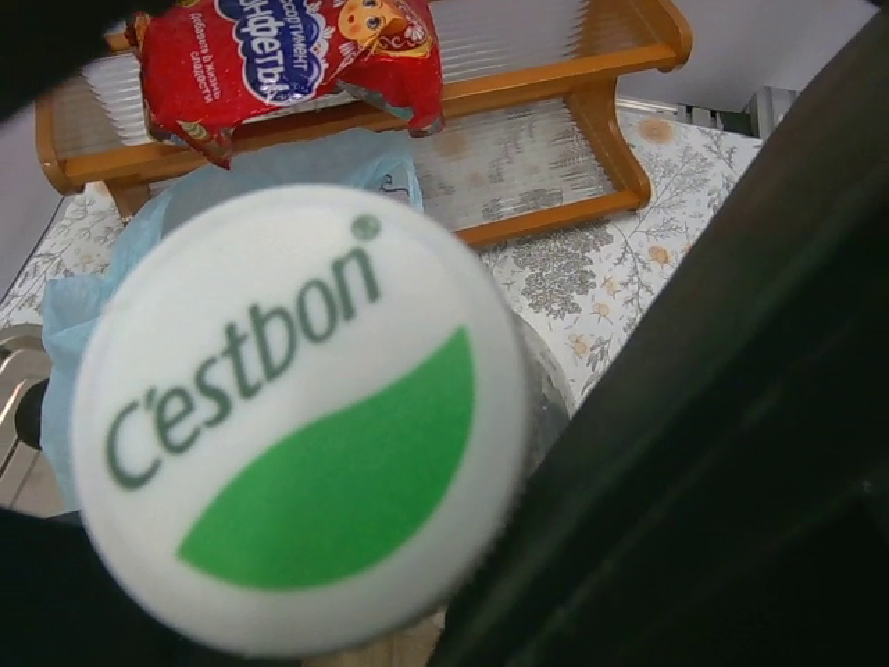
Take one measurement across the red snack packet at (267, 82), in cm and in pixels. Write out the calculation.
Physical size ≈ 19.1 cm
Endpoints: (142, 82), (441, 82)
Size in the image = 441 - 142 = 299 px
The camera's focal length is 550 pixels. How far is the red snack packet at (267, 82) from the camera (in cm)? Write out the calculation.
Depth = focal length · physical size / size in the image = 550 · 19.1 / 299 = 35.1 cm
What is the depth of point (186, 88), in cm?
32.9
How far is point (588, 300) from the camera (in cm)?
51.9
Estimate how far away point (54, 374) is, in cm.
28.0
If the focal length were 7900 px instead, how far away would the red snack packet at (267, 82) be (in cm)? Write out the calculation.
Depth = focal length · physical size / size in the image = 7900 · 19.1 / 299 = 504.6 cm
